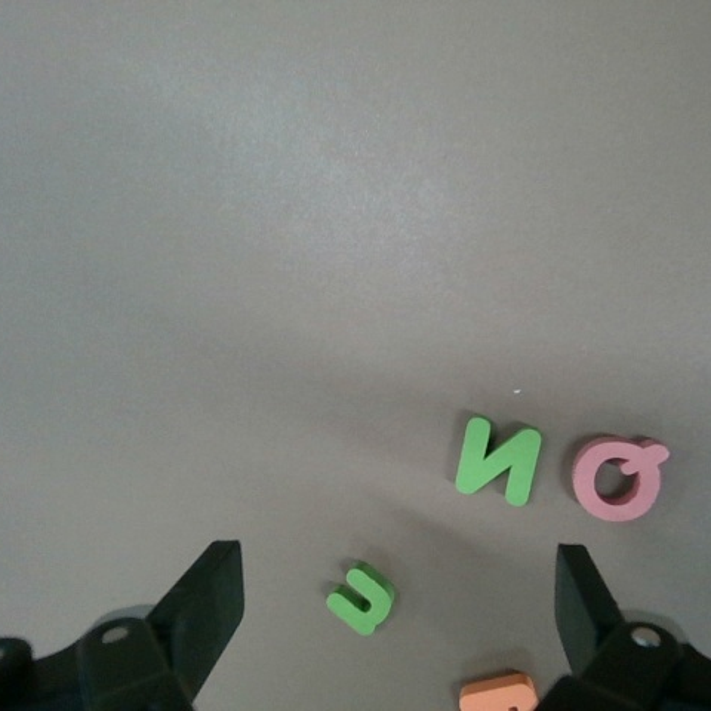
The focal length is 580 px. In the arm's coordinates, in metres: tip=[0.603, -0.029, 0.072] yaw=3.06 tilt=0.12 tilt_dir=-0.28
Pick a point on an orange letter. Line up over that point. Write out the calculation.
Orange letter: pixel (499, 691)
Spot straight below the gripper: (431, 497)
Gap right in the image ≈ 0.028 m
Gap up in the image ≈ -0.081 m
Image right, in the arm's axes = (cos(yaw), sin(yaw)) = (cos(3.06), sin(3.06)) = (-0.997, 0.082)
Image up, in the arm's axes = (-sin(yaw), cos(yaw)) = (-0.082, -0.997)
Move = gap right × image right + gap up × image up = 0.028 × (-0.997, 0.082) + (-0.081) × (-0.082, -0.997) = (-0.021, 0.083) m
New position = tip + move = (0.603, -0.029) + (-0.021, 0.083) = (0.582, 0.054) m
Distance to move = √((-0.021)² + 0.083²) = 0.086 m
Lined up already (within 0.02 m)? 0.086 ≥ 0.02, so no
